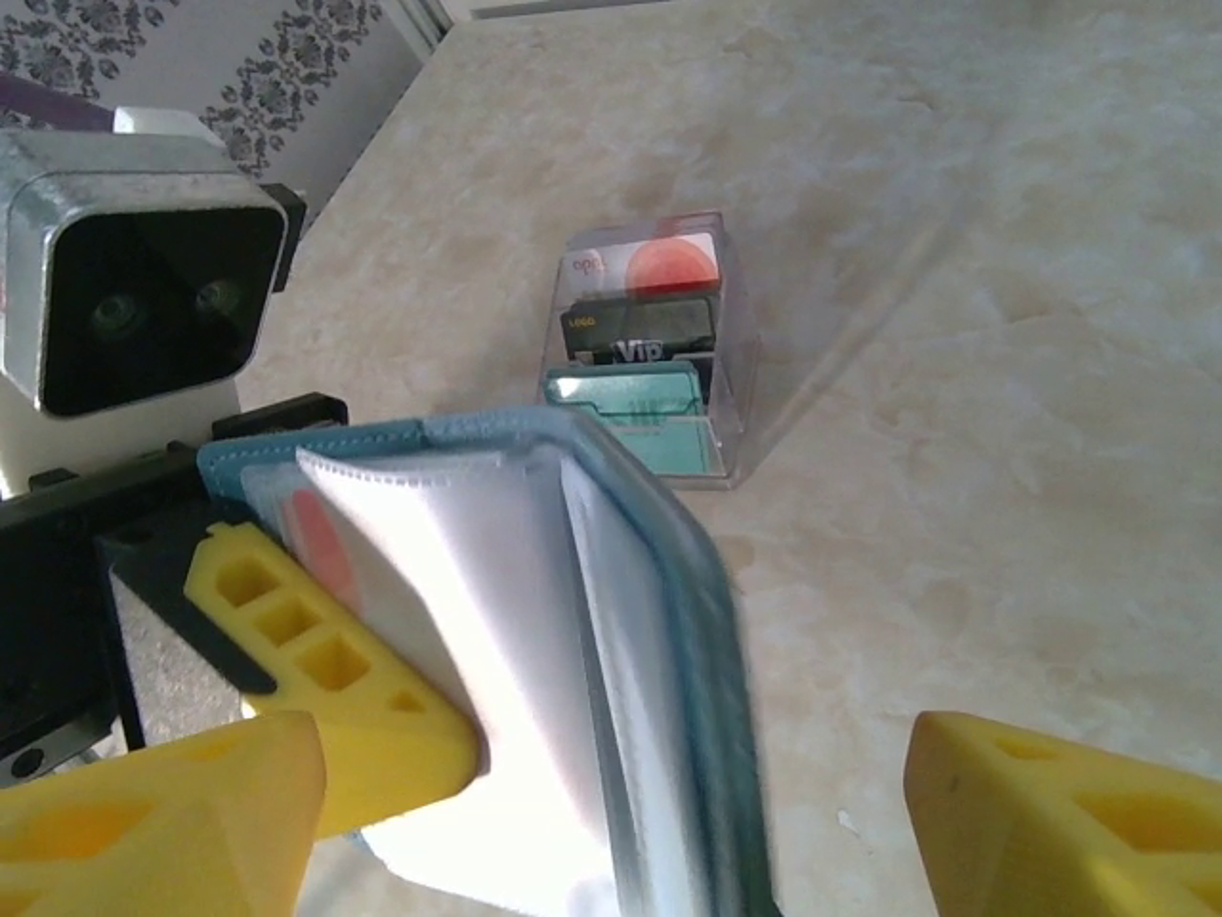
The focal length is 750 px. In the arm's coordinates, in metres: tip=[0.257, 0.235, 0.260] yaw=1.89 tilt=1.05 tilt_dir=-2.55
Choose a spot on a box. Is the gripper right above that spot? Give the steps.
Box: pixel (652, 352)
Where the gripper would land: (887, 860)
Offset right in the image ≈ -0.069 m
Offset up in the image ≈ 0.238 m
Image right, in the arm's axes = (cos(yaw), sin(yaw)) = (cos(1.89), sin(1.89)) = (-0.314, 0.949)
Image up, in the arm's axes = (-sin(yaw), cos(yaw)) = (-0.949, -0.314)
Move = offset right × image right + offset up × image up = -0.069 × (-0.314, 0.949) + 0.238 × (-0.949, -0.314) = (-0.204, -0.140) m
New position = tip + move = (0.257, 0.235) + (-0.204, -0.140) = (0.053, 0.095) m
Distance to move = √((-0.204)² + (-0.140)²) = 0.247 m
Lined up (within 0.02 m)? 0.247 ≥ 0.02, so no
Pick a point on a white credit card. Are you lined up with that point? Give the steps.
White credit card: pixel (673, 262)
Where the gripper would land: (887, 860)
Offset right in the image ≈ -0.046 m
Offset up in the image ≈ 0.269 m
Image right, in the arm's axes = (cos(yaw), sin(yaw)) = (cos(1.89), sin(1.89)) = (-0.314, 0.949)
Image up, in the arm's axes = (-sin(yaw), cos(yaw)) = (-0.949, -0.314)
Move = offset right × image right + offset up × image up = -0.046 × (-0.314, 0.949) + 0.269 × (-0.949, -0.314) = (-0.241, -0.128) m
New position = tip + move = (0.257, 0.235) + (-0.241, -0.128) = (0.016, 0.107) m
Distance to move = √((-0.241)² + (-0.128)²) = 0.273 m
Lined up (within 0.02 m)? 0.273 ≥ 0.02, so no
